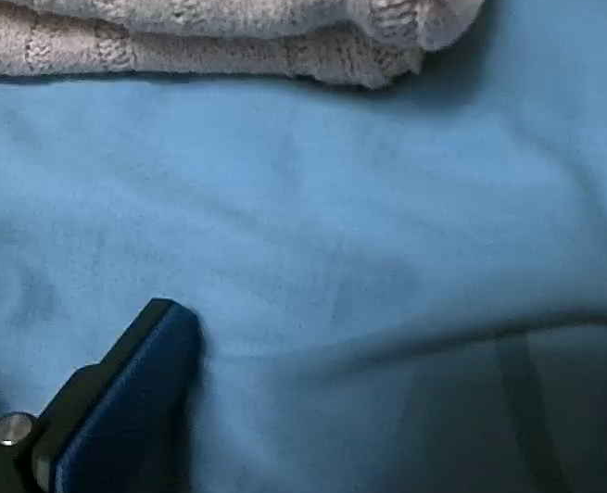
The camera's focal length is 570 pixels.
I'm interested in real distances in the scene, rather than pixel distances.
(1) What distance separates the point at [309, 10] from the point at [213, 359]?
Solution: Looks like 7.0 cm.
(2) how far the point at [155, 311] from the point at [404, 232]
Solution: The distance is about 5.2 cm.
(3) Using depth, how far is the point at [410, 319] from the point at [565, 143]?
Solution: About 5.4 cm.
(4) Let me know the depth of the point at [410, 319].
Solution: That's 10.6 cm.
